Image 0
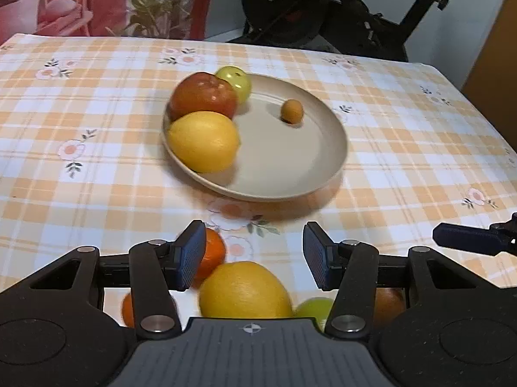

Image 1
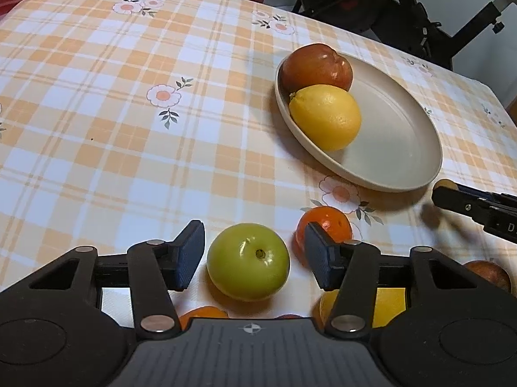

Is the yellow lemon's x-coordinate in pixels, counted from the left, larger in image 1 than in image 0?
yes

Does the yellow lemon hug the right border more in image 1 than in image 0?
yes

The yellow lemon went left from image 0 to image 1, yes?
no

